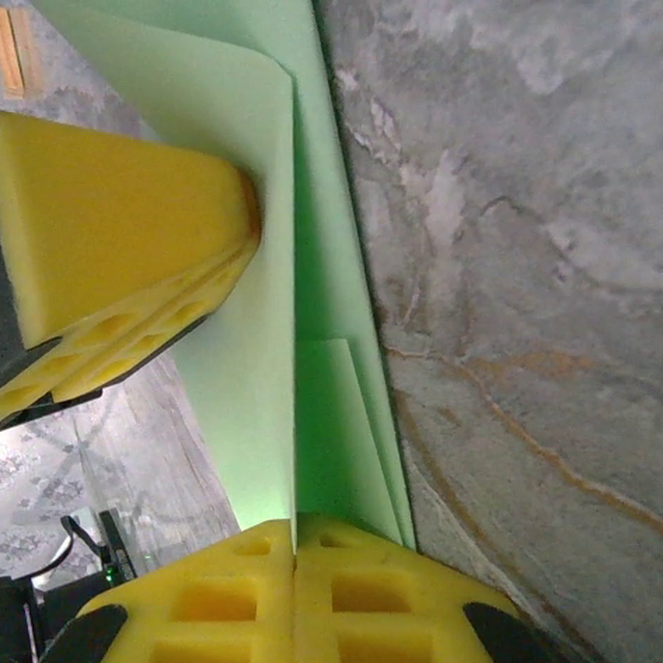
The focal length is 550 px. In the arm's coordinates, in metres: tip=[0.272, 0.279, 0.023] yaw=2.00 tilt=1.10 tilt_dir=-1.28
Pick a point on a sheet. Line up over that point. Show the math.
Sheet: at (253, 281)
Where the gripper would land: (343, 527)
Gap right in the picture ≈ -0.024 m
Gap up in the picture ≈ 0.041 m
Picture right, in the arm's axes = (cos(yaw), sin(yaw)) = (cos(2.00), sin(2.00)) = (-0.416, 0.909)
Picture up, in the arm's axes = (-sin(yaw), cos(yaw)) = (-0.909, -0.416)
Move = gap right × picture right + gap up × picture up = -0.024 × (-0.416, 0.909) + 0.041 × (-0.909, -0.416) = (-0.027, -0.039) m
Target = tip + move = (0.272, 0.279) + (-0.027, -0.039) = (0.245, 0.240) m
Distance to move = √((-0.027)² + (-0.039)²) = 0.047 m
Lined up before the move (within 0.02 m)? 0.047 ≥ 0.02, so no
